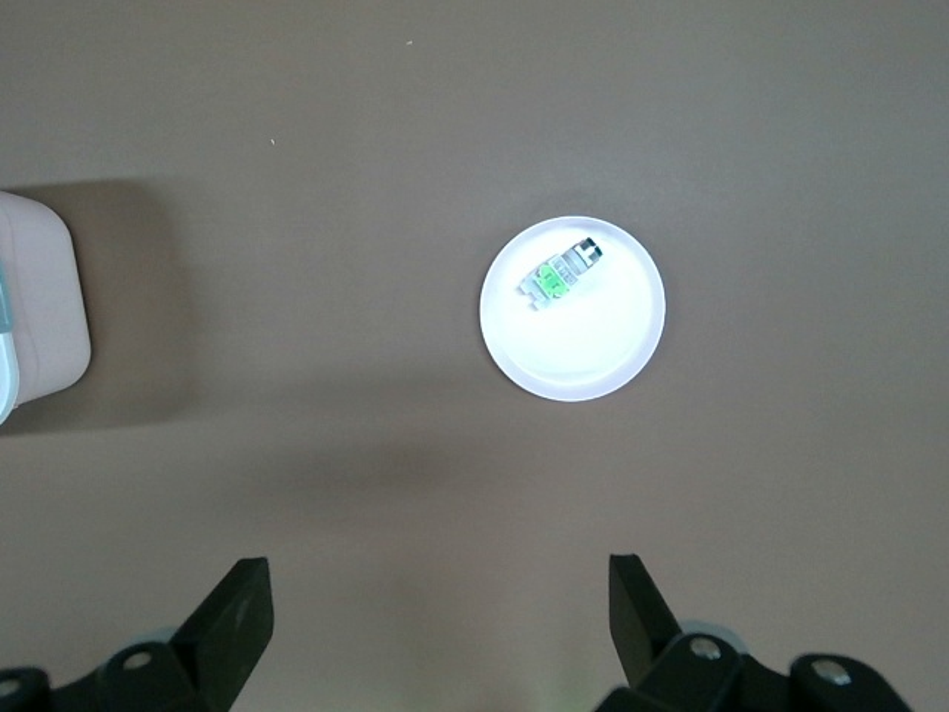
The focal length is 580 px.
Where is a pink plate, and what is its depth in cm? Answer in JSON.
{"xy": [574, 358], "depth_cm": 59.2}
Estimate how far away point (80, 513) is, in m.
0.634
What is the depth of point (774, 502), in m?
0.611
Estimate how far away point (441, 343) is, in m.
0.598
